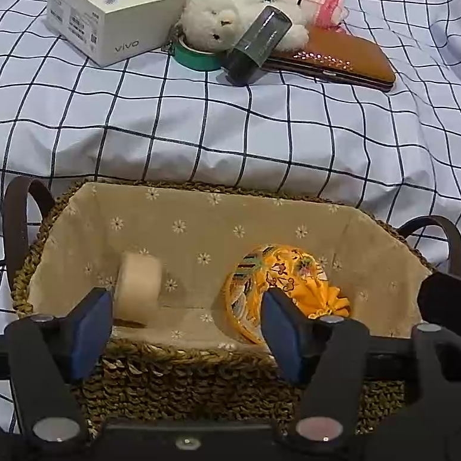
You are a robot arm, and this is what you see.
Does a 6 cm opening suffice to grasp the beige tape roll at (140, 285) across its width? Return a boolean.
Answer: true
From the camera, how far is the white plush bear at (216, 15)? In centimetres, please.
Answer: Looks like 35.4 cm.
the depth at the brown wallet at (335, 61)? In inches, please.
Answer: The depth is 15.6 in.
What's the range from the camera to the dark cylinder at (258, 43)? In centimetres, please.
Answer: Looks like 34.9 cm.
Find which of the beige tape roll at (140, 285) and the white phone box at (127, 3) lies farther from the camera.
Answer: The white phone box, by depth.
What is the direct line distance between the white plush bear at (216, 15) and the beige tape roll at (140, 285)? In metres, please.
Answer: It's about 0.227 m.
